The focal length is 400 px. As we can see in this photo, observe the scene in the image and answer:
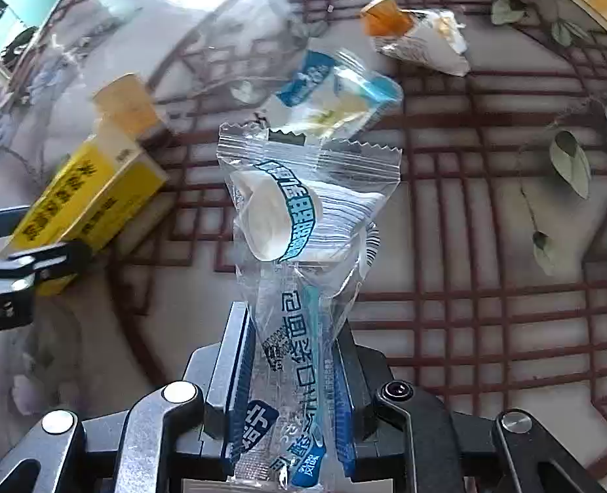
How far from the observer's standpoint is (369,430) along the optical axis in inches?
2.96

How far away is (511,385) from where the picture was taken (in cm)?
16.2

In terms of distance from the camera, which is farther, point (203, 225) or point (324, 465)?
point (203, 225)

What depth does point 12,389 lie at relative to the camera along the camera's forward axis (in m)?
0.213

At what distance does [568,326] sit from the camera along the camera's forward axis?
164 millimetres

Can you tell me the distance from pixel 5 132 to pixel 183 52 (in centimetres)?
21.5

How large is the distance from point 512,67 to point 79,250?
0.956ft

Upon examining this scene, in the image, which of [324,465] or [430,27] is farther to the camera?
[430,27]

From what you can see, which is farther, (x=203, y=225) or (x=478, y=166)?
(x=203, y=225)

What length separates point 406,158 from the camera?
0.214m

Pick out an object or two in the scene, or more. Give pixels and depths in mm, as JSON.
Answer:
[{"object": "round table", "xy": [522, 301], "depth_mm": 174}, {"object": "box", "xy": [89, 197], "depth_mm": 209}]

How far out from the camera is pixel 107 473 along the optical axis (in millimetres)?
64

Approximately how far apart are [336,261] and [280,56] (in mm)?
214

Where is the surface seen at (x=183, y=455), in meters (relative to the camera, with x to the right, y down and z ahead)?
(-0.022, 0.040, 0.067)

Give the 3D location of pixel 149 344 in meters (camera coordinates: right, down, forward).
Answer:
(-0.084, 0.056, 0.207)

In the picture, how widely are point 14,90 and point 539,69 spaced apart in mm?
506

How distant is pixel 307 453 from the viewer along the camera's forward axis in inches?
3.64

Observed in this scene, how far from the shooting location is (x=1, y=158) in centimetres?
30.2
